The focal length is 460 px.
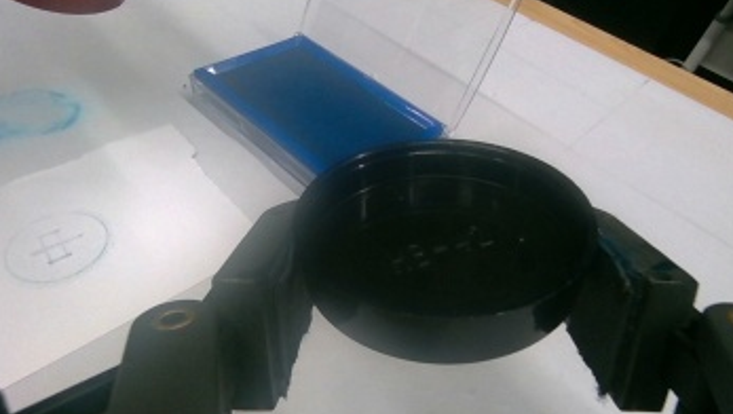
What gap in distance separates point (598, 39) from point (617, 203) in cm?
27.1

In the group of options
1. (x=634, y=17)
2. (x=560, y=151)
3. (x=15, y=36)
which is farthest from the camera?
(x=634, y=17)

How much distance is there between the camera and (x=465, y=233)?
0.108 m

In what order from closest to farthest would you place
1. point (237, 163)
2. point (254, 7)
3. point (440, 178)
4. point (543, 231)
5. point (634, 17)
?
point (543, 231)
point (440, 178)
point (237, 163)
point (254, 7)
point (634, 17)

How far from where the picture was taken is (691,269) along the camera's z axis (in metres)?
0.233

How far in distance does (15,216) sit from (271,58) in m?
0.166

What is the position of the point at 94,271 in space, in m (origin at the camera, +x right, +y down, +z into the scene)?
(-0.116, 0.028, 0.202)

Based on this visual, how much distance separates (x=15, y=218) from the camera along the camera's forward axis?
0.217 m

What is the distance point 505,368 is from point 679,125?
260 mm

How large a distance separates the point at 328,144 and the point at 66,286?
0.135 meters

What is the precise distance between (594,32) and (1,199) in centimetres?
50.8

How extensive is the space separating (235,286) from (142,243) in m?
0.165

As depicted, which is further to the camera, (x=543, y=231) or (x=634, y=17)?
(x=634, y=17)

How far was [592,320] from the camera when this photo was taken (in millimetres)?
83

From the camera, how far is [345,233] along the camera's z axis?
0.111 metres

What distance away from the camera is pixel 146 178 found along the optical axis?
242 mm

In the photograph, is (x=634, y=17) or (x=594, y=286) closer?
(x=594, y=286)

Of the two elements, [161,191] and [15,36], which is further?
[15,36]

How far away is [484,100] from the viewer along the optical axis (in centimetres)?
32.4

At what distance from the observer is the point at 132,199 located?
23.1 cm

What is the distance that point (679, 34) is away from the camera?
1385 millimetres

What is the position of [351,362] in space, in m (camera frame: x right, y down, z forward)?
(-0.006, 0.062, 0.183)

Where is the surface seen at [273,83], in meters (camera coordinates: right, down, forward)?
(-0.056, -0.075, 0.287)
